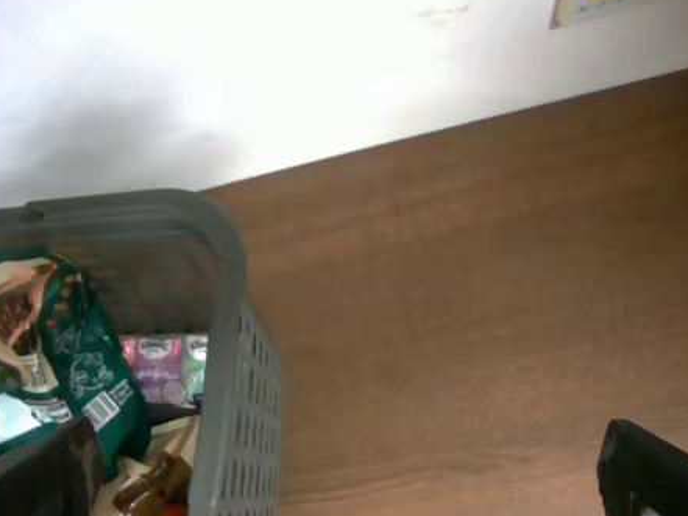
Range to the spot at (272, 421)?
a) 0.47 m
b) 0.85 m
a

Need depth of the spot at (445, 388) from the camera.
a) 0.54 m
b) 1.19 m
a

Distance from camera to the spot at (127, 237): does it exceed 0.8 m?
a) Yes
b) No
b

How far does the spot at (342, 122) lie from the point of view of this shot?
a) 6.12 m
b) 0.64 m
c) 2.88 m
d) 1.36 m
b

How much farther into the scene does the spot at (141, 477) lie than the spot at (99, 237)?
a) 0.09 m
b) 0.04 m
a

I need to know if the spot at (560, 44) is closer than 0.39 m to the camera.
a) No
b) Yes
a

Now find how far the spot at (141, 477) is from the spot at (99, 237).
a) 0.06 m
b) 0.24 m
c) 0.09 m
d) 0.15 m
b

